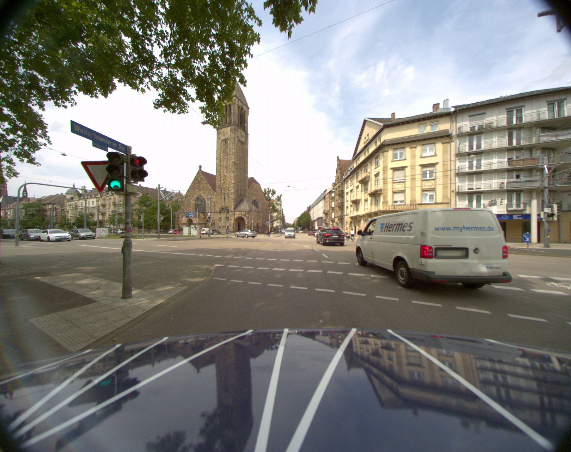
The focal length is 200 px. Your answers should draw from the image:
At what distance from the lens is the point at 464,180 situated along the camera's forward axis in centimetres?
2855

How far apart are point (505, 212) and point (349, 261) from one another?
30.5m

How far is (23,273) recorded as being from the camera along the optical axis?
22.6ft

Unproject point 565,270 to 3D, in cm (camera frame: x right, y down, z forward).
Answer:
(1172, 178, 844)

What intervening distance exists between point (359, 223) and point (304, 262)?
124 ft

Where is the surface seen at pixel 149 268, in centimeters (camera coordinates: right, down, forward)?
(-554, 163, 813)

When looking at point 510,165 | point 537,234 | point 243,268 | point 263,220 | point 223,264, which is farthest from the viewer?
point 263,220

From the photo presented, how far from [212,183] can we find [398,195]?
54.1 metres

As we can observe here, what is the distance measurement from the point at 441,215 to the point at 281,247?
26.3 m

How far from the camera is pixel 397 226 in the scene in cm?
541

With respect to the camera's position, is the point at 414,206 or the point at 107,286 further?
the point at 414,206

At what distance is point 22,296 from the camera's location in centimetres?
478

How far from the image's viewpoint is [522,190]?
25.5 m

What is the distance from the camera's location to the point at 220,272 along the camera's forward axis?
7844 mm

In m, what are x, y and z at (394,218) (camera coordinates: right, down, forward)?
(17.20, -1.54, 31.99)

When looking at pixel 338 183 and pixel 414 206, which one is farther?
pixel 338 183

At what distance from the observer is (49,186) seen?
61.2ft

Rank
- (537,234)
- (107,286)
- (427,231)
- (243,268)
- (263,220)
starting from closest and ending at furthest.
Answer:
(427,231) → (107,286) → (243,268) → (537,234) → (263,220)

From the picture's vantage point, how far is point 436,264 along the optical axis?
3927mm

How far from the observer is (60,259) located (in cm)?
1018

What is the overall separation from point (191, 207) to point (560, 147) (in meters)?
77.9

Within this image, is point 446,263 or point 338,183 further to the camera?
point 338,183

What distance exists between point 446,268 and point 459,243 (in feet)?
1.78
